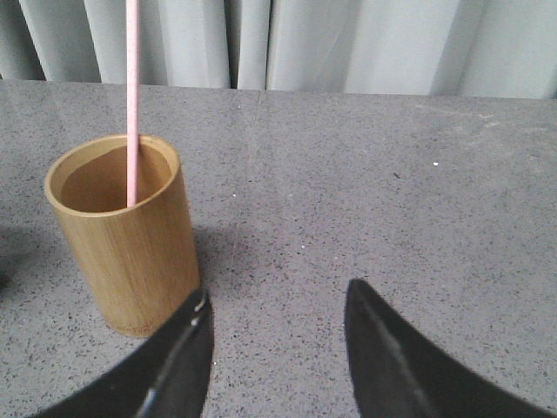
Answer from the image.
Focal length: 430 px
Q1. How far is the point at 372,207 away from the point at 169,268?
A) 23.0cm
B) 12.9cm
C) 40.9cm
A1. A) 23.0cm

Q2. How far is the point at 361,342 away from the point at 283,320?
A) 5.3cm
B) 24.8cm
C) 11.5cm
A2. B) 24.8cm

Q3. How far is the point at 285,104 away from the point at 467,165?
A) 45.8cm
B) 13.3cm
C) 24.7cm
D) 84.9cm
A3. C) 24.7cm

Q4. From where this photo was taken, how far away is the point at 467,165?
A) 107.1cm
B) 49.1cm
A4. B) 49.1cm

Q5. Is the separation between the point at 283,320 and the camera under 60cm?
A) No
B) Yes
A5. B) Yes

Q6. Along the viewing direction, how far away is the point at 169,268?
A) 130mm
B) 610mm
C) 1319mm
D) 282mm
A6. D) 282mm

